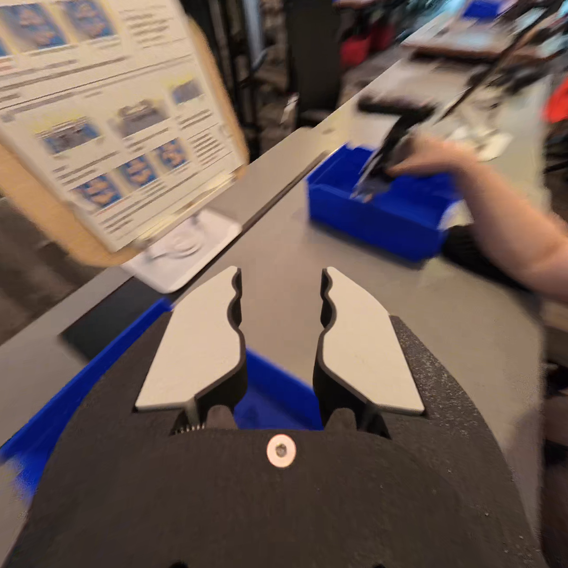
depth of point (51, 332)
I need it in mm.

414

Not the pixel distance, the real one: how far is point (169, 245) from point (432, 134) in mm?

1024

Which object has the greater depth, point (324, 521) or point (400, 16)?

point (400, 16)

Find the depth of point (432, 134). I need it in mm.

906

